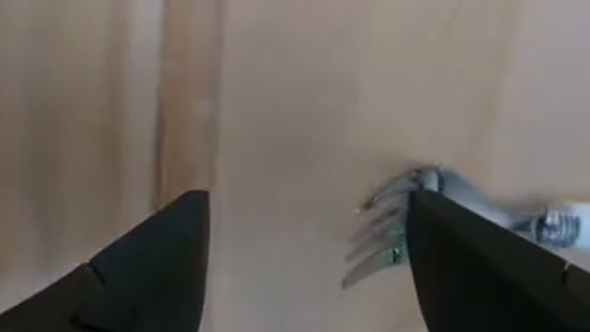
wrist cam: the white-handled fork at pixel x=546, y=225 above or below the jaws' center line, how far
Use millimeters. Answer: down 24 millimeters
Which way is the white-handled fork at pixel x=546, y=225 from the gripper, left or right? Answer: right
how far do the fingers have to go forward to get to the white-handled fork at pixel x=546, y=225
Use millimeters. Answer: 38 millimeters
